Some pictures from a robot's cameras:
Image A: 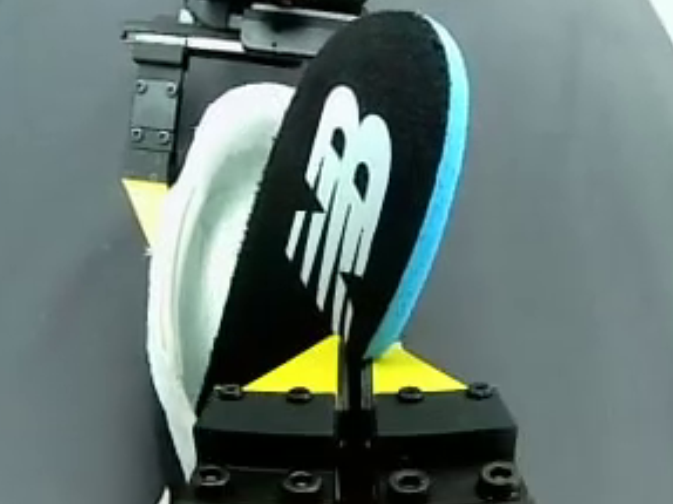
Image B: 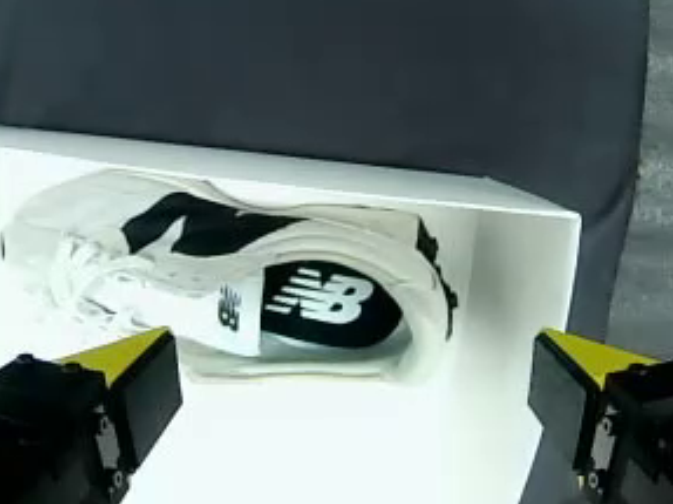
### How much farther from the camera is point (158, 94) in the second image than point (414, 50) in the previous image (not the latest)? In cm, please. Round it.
21

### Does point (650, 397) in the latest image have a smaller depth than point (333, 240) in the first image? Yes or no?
Yes

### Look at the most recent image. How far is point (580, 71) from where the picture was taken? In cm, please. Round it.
29

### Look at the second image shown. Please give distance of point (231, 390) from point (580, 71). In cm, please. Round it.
34

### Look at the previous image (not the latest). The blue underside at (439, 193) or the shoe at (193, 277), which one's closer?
blue underside

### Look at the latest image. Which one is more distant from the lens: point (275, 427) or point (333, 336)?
point (275, 427)

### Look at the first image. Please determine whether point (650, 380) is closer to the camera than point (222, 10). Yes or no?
No

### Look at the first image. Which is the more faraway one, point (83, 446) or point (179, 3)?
point (179, 3)

